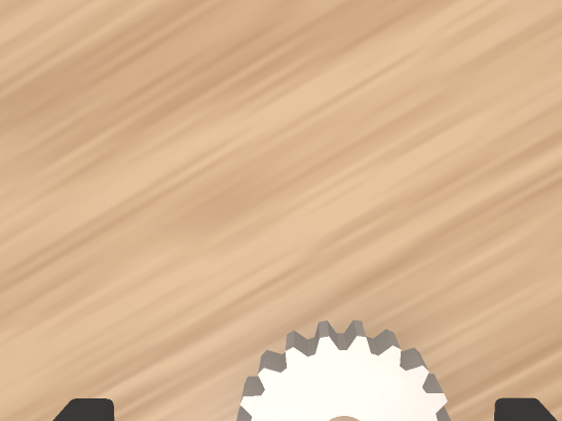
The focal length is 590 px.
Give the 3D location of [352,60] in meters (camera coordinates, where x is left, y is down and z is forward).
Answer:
(-0.017, -0.036, 0.139)

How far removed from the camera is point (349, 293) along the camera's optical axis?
14.8 centimetres

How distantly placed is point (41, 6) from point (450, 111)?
0.10 m

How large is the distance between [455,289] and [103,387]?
95 mm

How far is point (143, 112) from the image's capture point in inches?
5.65

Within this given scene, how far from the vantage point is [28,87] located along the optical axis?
0.14 metres

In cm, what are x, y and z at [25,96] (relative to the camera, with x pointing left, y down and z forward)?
(6.2, -2.8, 14.4)

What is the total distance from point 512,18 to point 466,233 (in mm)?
52

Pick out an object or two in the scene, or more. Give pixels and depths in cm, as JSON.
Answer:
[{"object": "gear", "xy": [342, 388], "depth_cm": 14.1}]

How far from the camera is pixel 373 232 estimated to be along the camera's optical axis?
0.15 m

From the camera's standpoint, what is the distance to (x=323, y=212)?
5.73 inches

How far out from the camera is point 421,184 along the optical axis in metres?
0.14

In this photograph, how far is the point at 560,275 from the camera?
14.6 cm

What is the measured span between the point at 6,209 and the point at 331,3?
0.09m

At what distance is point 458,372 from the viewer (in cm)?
15.1
